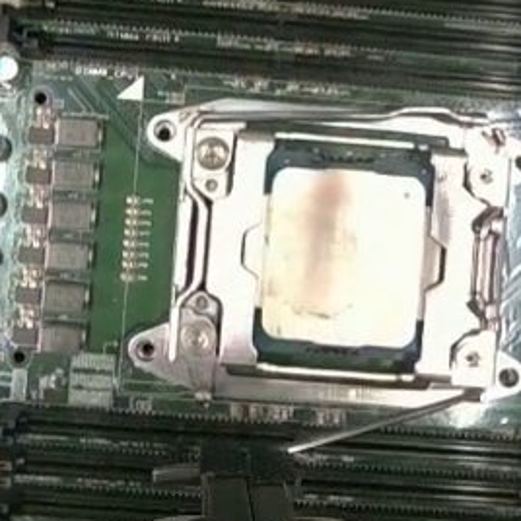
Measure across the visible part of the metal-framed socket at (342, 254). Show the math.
Actual span ≈ 8.4 cm
Opposite edges: (176, 244), (502, 264)
Apparent span = √((502 − 176)² + (264 − 244)²) = 327 px
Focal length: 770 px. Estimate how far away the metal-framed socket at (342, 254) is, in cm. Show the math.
Depth = focal length × actual span ÷ apparent span = 770 × 8.4 ÷ 327 = 19.8 cm
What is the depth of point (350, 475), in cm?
19.8
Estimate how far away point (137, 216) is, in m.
0.201
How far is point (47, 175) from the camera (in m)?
0.199
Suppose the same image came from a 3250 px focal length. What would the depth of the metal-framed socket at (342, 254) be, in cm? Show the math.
Depth = focal length × actual span ÷ apparent span = 3250 × 8.4 ÷ 327 = 83.5 cm
